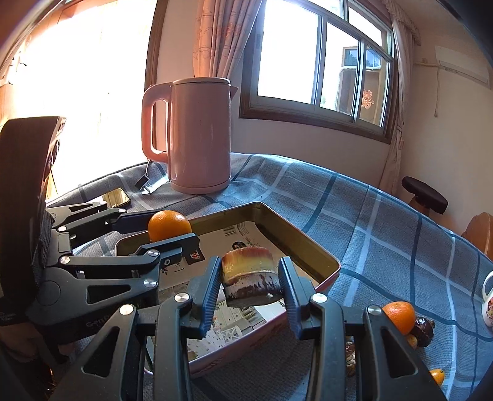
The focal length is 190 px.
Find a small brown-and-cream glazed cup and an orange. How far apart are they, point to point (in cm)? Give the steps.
Small brown-and-cream glazed cup: at (250, 279), depth ≈ 9.4 cm
Orange: at (169, 227), depth ≈ 14.2 cm
Offset across the image ≈ 6.9 cm
Depth offset = 14.2 − 9.4 = 4.8 cm
Straight-line distance = √(offset across the image² + depth offset²) = √(6.9² + 4.8²) = 8.4 cm
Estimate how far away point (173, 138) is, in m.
0.33
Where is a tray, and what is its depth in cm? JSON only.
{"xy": [311, 247], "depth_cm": 20.3}
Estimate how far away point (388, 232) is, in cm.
27.0
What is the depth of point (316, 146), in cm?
133.5
